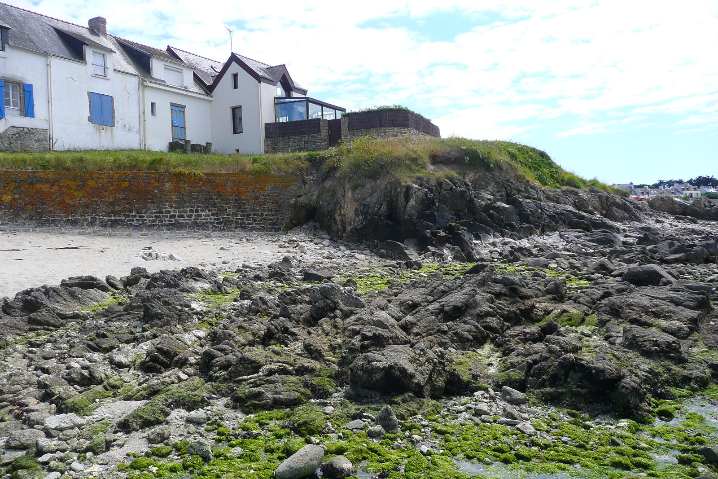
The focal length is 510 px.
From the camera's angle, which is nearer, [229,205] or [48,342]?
[48,342]

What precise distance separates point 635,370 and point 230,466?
13.6 feet

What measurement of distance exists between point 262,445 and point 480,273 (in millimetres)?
5639

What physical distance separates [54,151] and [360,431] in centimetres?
2073

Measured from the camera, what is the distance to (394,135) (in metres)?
23.3

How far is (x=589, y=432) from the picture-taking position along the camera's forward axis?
4.45 metres

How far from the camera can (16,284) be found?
9617 millimetres

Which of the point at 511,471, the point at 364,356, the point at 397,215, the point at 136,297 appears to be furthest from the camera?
the point at 397,215

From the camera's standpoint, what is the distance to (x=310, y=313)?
745 cm

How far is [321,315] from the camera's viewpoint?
746 centimetres

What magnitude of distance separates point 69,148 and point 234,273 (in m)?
14.5

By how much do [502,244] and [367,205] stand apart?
4.72 m

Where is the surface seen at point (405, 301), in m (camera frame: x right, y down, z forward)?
(0.76, 1.00, 8.30)

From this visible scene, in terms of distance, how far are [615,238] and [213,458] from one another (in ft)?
52.6

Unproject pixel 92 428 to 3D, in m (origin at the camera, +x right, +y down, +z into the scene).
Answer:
(-2.34, 1.66, 4.46)

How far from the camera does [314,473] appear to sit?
149 inches

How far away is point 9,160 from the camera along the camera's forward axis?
1691 cm

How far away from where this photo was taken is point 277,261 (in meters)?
14.0

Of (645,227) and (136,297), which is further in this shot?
(645,227)

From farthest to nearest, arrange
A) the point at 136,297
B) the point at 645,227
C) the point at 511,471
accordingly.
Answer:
the point at 645,227, the point at 136,297, the point at 511,471

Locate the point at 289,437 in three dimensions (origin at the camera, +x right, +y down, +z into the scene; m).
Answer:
(-0.60, 1.71, 4.39)

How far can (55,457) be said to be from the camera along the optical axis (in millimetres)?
4008

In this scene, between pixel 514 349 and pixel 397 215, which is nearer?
pixel 514 349
